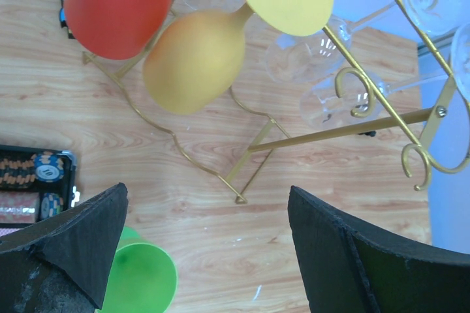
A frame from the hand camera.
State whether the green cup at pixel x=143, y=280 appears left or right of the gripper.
left
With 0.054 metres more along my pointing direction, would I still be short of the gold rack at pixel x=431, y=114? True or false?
true
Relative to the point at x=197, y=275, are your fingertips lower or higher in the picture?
higher
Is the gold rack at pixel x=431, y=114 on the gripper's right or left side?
right
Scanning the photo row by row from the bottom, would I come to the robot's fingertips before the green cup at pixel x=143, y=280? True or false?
false
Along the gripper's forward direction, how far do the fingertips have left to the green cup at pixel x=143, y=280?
~0.016 metres
